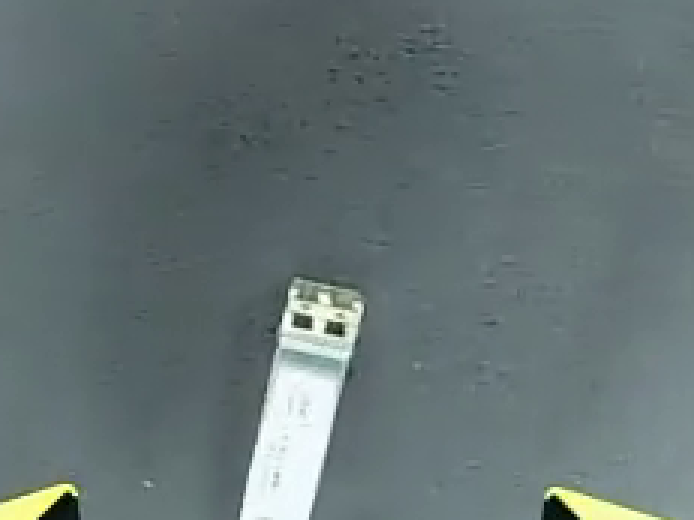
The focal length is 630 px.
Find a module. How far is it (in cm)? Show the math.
Pixel: (295, 422)
Endpoints: (261, 408), (334, 426)
Size in pixels = √((334 − 261)² + (426 − 408)²) = 75 px
True size ≈ 1.4 cm
Depth = focal length × true size ÷ size in pixels = 630 × 1.4 ÷ 75 = 11.8 cm
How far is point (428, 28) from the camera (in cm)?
11.7
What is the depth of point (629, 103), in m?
0.12
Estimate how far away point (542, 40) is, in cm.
11.8
